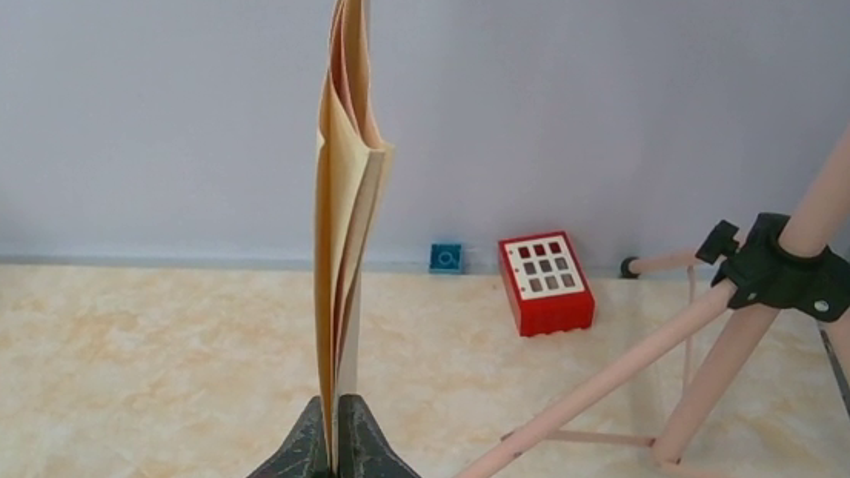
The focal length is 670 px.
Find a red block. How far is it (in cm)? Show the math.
Position in the image: (552, 303)
Endpoints: (508, 291), (585, 276)
Size in pixels = sqrt((585 - 508)^2 + (291 - 276)^2) = 78 px
True size ≈ 6.9 cm
Distance = focal length * true size / size in pixels = 670 * 6.9 / 78 = 59.3 cm
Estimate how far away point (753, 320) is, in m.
0.338
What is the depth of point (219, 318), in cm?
67.3
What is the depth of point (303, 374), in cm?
60.7
